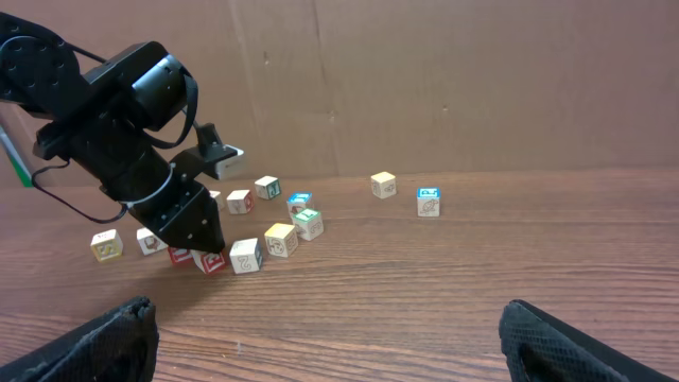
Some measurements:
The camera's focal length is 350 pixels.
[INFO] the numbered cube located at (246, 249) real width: 3.6 cm
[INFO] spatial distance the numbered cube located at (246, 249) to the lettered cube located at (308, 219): 9.1 cm
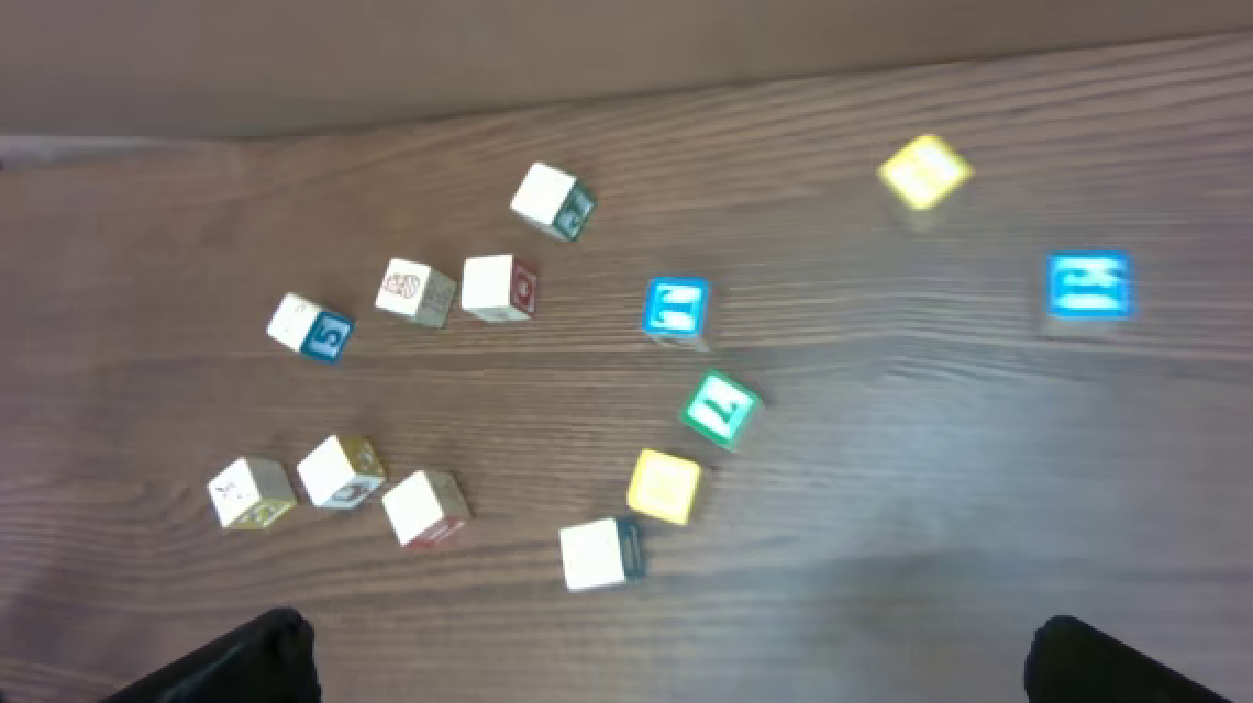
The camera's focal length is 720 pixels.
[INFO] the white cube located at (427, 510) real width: 3.8 cm
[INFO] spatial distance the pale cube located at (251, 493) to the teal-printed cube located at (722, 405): 28.7 cm
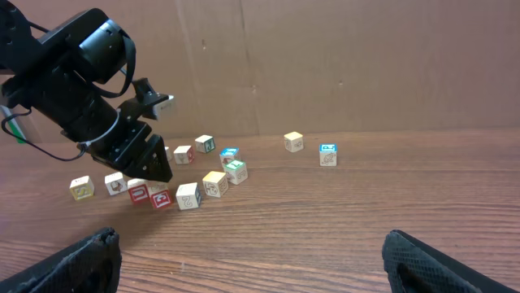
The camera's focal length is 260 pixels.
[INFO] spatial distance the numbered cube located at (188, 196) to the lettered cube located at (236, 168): 9.5 cm
